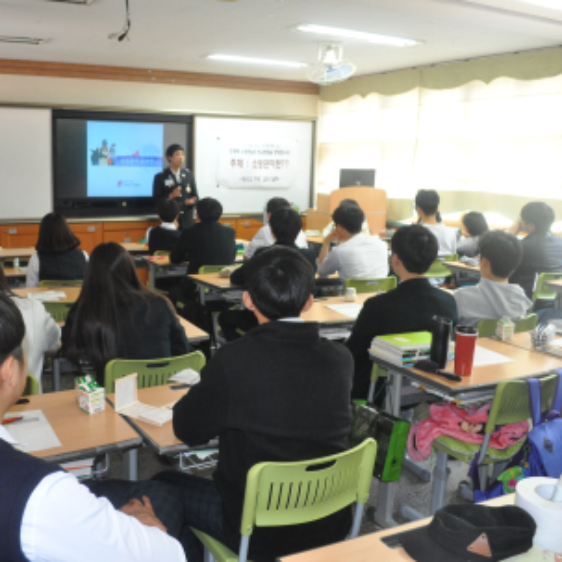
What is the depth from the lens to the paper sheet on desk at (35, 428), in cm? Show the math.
Opposite edges: (5, 414), (61, 445)
Actual size across the line of sight ≈ 20.2 cm
Apparent size = √((61 − 5)² + (445 − 414)²) = 64 px
Focal length ≈ 620 px
Depth = focal length × actual size ÷ apparent size = 620 × 20.2 ÷ 64 = 195.7 cm
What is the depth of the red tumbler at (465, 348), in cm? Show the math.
Opposite edges: (467, 326), (462, 377)
Actual size across the line of sight ≈ 20.9 cm
Apparent size = √((467 − 462)² + (377 − 326)²) = 51 px
Depth = focal length × actual size ÷ apparent size = 620 × 20.9 ÷ 51 = 254.1 cm
